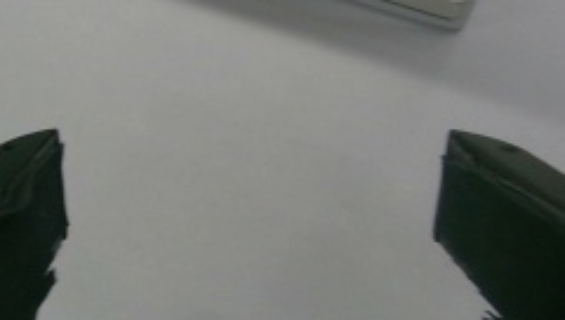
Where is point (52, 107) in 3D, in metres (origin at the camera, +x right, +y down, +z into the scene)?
(-0.100, -0.023, 0.210)

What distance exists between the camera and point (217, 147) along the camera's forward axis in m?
0.205

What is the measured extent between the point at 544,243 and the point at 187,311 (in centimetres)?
11.8

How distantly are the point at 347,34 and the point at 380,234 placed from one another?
4.18 inches

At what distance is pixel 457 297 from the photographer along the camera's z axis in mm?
178

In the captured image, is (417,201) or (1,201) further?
(417,201)

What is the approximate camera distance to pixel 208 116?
0.701 ft

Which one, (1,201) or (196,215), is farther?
(196,215)

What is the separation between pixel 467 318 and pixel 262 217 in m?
0.072

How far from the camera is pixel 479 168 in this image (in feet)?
0.283

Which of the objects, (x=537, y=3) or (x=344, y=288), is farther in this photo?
(x=537, y=3)

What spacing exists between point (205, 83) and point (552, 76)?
15.3 centimetres

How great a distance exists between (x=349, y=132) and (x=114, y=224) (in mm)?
100

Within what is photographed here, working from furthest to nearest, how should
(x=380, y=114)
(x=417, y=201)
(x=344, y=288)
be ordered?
(x=380, y=114) > (x=417, y=201) > (x=344, y=288)

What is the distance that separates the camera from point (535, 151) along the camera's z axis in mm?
217

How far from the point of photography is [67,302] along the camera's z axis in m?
0.163

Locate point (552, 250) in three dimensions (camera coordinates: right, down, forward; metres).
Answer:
(0.035, 0.012, 0.074)

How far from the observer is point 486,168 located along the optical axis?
0.281 ft

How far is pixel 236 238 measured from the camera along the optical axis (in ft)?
0.597

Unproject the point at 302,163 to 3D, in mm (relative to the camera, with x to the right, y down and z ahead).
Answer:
(7, 1, 203)

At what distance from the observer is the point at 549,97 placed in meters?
0.235

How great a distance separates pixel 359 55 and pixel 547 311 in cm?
17.9

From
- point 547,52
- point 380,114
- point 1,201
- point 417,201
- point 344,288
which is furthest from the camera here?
point 547,52
